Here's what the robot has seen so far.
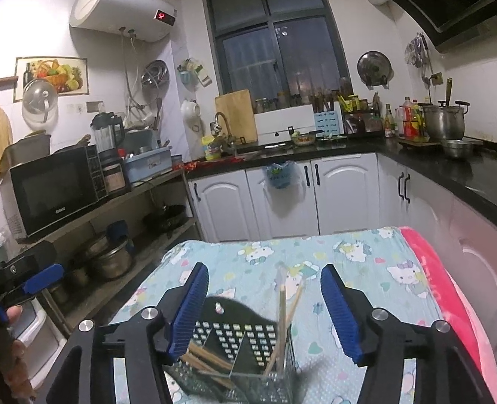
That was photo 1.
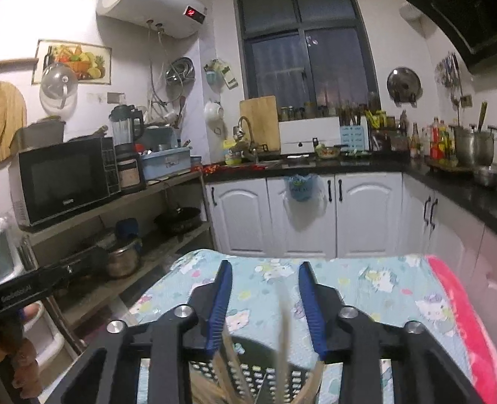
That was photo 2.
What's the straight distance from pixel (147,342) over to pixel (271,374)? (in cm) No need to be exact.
21 cm

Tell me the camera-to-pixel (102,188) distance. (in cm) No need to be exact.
81 cm

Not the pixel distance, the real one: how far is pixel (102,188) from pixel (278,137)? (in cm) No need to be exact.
141 cm

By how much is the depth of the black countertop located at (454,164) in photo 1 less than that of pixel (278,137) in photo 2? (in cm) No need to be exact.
132 cm

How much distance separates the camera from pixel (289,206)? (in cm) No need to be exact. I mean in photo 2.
139 cm

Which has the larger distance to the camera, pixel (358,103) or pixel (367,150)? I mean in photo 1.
Pixel (358,103)

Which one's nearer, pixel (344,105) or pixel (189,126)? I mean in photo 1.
Pixel (344,105)

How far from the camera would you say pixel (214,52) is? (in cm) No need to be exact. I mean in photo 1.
180 cm

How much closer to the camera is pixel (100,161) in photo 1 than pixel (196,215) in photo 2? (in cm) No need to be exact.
58 cm

